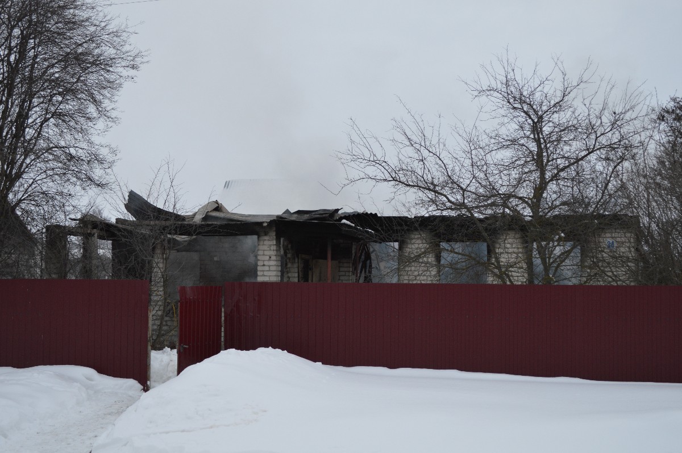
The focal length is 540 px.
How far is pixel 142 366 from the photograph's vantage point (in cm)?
909

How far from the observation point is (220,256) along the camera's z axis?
1512 cm

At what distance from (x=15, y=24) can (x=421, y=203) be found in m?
9.31

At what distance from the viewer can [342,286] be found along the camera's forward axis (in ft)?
31.2

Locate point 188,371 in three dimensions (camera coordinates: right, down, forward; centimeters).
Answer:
(-195, 185, 687)

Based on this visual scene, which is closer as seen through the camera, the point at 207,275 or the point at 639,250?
the point at 639,250

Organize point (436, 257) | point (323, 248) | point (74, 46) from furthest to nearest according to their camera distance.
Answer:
1. point (323, 248)
2. point (436, 257)
3. point (74, 46)

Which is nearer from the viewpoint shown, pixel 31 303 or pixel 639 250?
pixel 31 303

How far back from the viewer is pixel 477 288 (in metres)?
9.27

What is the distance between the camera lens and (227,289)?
9820mm

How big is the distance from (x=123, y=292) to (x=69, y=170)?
4276 mm

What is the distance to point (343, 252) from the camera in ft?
61.4

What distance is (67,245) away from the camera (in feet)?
48.7

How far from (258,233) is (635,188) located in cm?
952

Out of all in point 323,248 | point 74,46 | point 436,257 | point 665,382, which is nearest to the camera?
point 665,382

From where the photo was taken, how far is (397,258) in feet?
42.9

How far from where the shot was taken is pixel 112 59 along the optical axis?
490 inches

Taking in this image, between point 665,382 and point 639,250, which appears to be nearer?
point 665,382

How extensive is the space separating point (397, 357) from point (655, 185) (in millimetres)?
7712

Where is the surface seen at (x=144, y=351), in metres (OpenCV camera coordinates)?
(-3.32, 2.11, 9.07)

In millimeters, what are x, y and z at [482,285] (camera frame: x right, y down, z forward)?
(2421, 1008, 9234)

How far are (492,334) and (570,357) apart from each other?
1345mm

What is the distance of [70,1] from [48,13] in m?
0.65
